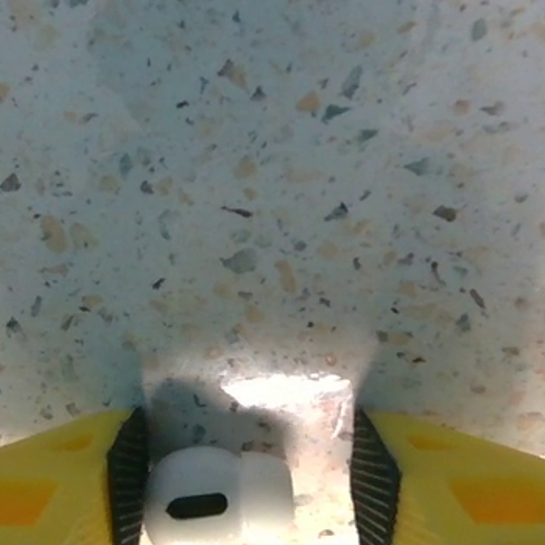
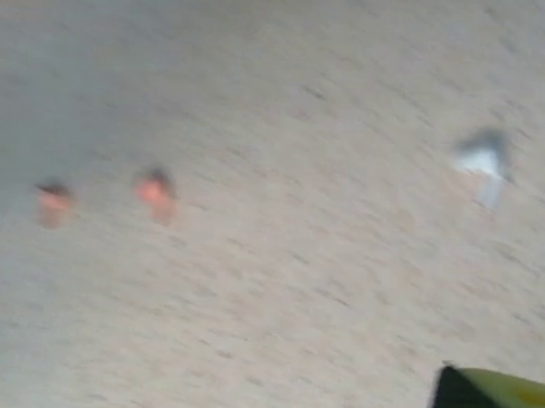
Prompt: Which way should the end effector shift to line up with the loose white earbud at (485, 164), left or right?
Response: right

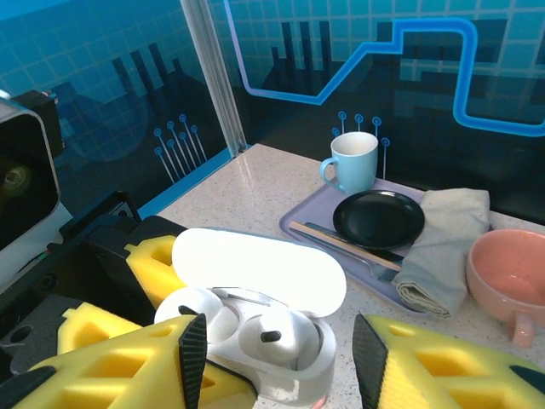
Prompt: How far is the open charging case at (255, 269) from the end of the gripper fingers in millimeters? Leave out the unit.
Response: 21

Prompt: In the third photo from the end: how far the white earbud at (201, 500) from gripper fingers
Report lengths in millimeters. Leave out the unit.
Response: 13

